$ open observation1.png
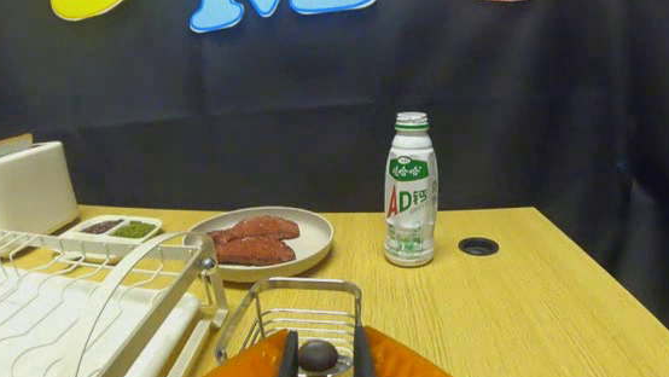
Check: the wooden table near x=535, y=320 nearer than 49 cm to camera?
yes

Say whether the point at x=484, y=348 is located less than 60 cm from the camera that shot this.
yes

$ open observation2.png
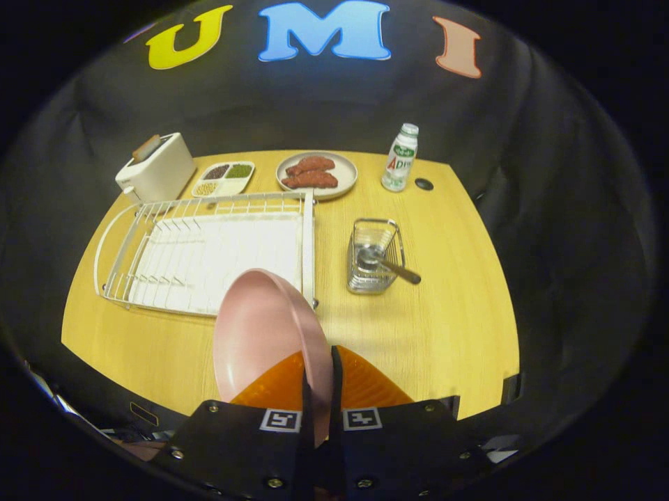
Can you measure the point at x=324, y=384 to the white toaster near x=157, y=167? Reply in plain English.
The white toaster near x=157, y=167 lies at a distance from the point at x=324, y=384 of about 60 cm.

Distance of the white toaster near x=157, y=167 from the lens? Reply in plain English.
The depth at the white toaster near x=157, y=167 is 39 cm.

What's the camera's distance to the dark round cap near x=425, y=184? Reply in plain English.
In camera coordinates, the dark round cap near x=425, y=184 has a depth of 59 cm.

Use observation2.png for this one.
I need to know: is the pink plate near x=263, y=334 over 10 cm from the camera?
yes

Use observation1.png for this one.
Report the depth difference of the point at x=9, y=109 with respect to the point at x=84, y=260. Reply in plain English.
The range offset of the point at x=9, y=109 beyond the point at x=84, y=260 is 25 cm.

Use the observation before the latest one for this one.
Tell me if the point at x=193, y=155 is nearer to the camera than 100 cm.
yes

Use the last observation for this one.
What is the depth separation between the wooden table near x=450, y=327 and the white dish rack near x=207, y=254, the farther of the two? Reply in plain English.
Measured from the camera, the white dish rack near x=207, y=254 sits behind the wooden table near x=450, y=327 by 7 cm.

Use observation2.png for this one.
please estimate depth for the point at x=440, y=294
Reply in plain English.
Relative to the camera, the point at x=440, y=294 sits at a depth of 38 cm.

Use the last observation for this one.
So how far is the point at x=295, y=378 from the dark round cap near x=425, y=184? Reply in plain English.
Measured in 3D, the distance from the point at x=295, y=378 to the dark round cap near x=425, y=184 is 63 cm.

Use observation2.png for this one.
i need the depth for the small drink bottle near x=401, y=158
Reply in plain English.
Relative to the camera, the small drink bottle near x=401, y=158 sits at a depth of 46 cm.

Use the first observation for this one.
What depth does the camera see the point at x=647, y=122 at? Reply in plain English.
The photo places the point at x=647, y=122 at a depth of 55 cm.

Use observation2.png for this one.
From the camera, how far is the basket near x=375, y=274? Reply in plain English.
The distance between the lens and the basket near x=375, y=274 is 32 cm.

